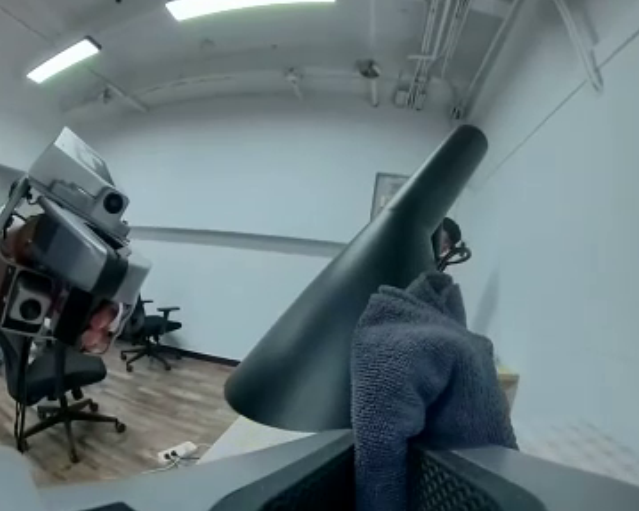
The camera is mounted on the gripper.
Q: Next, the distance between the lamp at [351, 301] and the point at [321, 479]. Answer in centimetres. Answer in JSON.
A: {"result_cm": 9.1}
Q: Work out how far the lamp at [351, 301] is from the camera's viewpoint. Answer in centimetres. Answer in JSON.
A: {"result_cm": 14.5}
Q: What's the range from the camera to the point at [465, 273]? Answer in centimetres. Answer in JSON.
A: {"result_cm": 220.4}
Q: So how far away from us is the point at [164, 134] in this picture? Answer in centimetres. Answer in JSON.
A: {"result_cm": 329.7}
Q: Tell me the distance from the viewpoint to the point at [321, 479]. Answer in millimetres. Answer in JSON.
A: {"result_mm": 67}
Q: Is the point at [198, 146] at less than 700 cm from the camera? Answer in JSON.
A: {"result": true}
